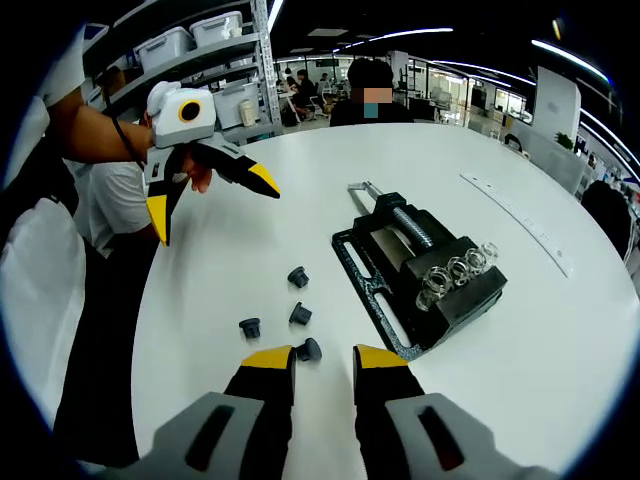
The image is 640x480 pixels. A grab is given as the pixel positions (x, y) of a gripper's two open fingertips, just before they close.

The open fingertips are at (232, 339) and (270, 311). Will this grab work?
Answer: Yes

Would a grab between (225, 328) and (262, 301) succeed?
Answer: No

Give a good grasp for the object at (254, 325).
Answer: [[249, 314], [259, 350]]

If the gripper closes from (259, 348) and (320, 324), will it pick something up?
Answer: No

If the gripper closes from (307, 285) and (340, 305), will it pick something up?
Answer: No

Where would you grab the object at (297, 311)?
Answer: [[279, 325], [323, 311]]

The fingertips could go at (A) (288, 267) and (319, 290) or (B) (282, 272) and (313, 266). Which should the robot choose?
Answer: A

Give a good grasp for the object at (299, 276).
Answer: [[278, 287], [319, 276]]

